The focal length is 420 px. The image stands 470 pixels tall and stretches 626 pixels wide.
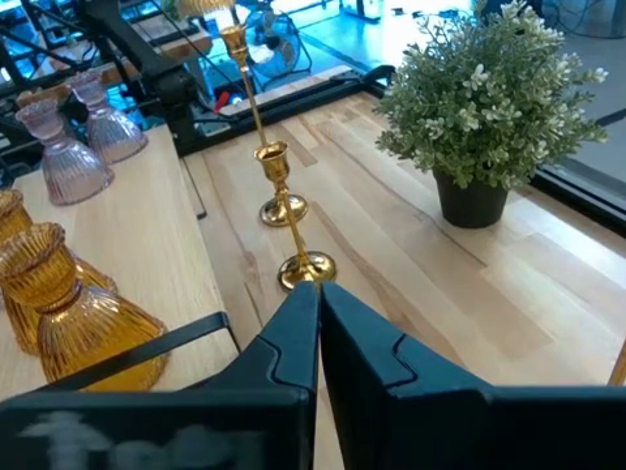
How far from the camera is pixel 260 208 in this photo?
607 mm

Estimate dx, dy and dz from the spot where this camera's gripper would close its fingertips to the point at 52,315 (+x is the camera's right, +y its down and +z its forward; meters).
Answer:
(-0.133, 0.022, 0.092)

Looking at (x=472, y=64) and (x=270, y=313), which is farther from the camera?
(x=270, y=313)

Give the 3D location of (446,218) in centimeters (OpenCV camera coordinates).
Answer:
(15.5, -1.9, 50.6)

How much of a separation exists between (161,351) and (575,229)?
43.1 centimetres

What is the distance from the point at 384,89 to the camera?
2.665 ft

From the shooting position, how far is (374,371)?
0.065 meters

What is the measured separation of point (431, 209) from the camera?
530mm

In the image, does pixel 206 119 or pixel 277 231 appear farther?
pixel 206 119

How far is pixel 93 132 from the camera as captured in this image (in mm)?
452

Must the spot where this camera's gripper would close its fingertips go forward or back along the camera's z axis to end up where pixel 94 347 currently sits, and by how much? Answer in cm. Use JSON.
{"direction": "forward", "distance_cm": 9.8}

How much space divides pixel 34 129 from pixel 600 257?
554 mm

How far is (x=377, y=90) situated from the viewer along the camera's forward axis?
2.702 ft

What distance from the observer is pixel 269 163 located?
0.382 meters

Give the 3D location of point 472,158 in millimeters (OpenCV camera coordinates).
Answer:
(139, -67, 378)

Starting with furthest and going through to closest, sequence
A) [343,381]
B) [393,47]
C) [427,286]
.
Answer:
[393,47], [427,286], [343,381]

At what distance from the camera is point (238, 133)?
81.4 cm

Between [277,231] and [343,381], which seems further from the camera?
[277,231]

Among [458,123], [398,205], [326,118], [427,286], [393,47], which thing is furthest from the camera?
[393,47]

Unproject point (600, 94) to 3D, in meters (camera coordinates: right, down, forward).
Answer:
(1.486, -0.727, 2.274)

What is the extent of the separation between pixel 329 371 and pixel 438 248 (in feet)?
1.331

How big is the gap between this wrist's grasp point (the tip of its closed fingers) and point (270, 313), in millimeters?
346

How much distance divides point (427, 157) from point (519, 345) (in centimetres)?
17.9

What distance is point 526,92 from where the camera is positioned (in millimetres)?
351

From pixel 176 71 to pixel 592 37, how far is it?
3.128 metres

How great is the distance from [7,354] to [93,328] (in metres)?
0.108

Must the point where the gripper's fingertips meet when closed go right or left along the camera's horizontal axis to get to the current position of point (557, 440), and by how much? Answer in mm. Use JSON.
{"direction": "right", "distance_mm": 18}
